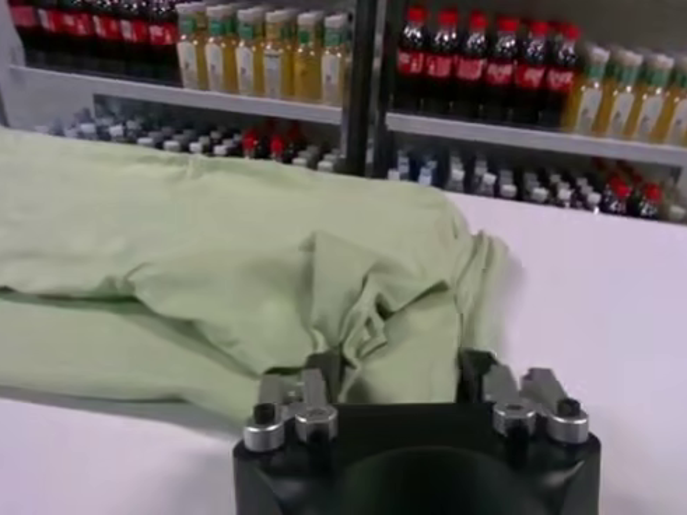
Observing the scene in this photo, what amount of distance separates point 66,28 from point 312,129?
659 millimetres

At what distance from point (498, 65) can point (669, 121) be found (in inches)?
16.96

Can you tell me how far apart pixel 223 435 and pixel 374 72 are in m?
0.961

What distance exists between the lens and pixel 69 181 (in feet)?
1.377

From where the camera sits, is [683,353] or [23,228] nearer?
[683,353]

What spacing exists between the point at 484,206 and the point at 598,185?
96.6 centimetres

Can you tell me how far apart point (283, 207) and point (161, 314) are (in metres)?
0.147

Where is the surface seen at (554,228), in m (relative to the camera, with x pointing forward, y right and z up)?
(0.401, 0.191, 0.026)

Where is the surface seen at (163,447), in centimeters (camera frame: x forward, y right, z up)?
(19.2, -7.2, -7.6)

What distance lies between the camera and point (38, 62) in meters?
1.303

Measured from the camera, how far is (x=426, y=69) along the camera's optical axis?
111.6 centimetres

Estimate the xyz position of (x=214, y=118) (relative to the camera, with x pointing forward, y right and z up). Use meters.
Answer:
(1.510, -0.400, 0.438)

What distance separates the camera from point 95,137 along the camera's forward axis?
1361 millimetres

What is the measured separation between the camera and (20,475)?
0.180 metres

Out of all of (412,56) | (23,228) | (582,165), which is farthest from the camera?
(582,165)

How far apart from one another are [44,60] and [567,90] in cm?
134.5

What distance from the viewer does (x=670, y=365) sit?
24.7 centimetres

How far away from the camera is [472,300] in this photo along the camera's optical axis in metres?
0.278

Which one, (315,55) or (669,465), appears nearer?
(669,465)

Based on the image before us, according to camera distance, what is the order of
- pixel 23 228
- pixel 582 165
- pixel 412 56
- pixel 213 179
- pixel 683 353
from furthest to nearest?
pixel 582 165 > pixel 412 56 > pixel 213 179 > pixel 23 228 > pixel 683 353

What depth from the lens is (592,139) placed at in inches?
41.58

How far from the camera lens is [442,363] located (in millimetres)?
241

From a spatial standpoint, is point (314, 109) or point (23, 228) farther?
point (314, 109)
